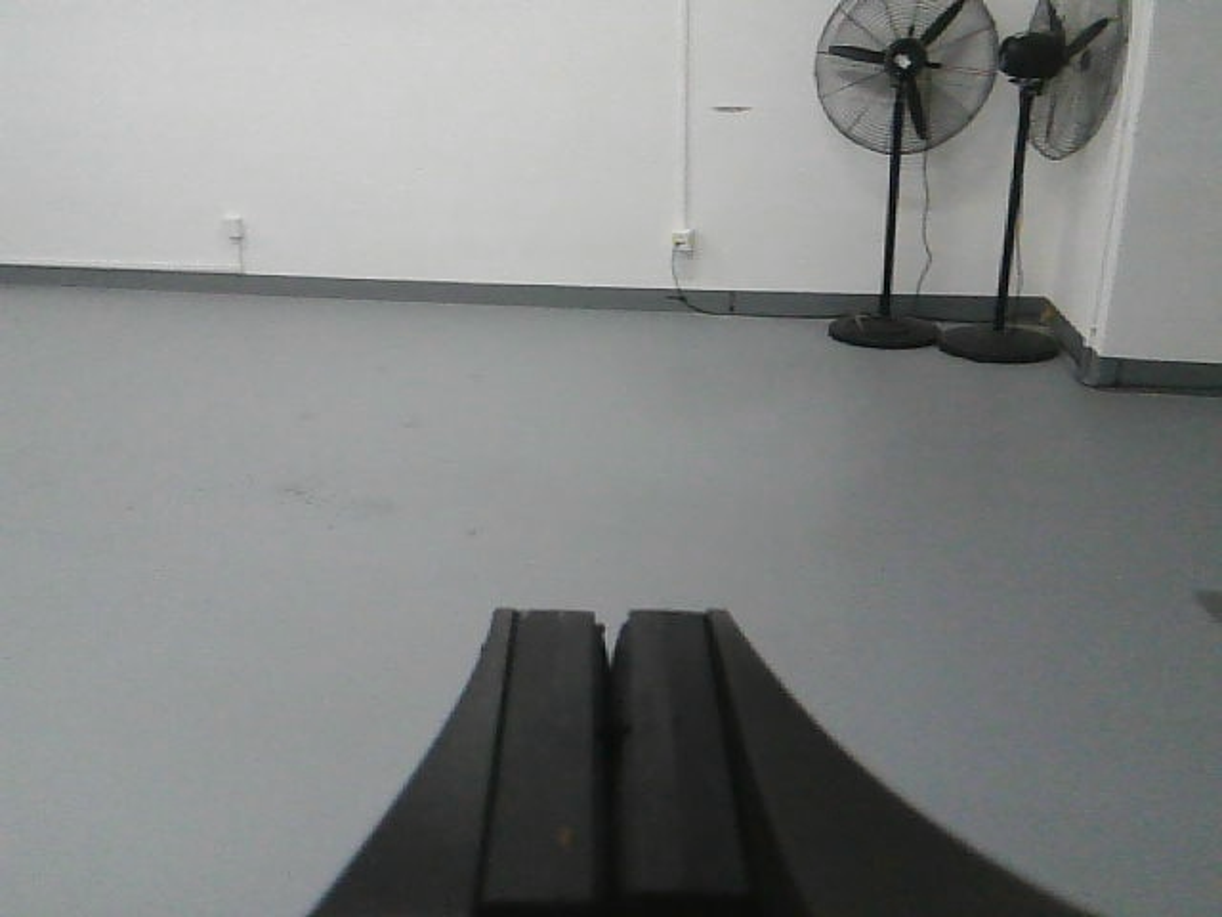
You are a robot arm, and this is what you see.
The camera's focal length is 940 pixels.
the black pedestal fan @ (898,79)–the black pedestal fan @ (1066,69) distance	20.3 inches
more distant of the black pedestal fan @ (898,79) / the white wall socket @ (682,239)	The white wall socket
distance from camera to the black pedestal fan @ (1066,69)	120.4 inches
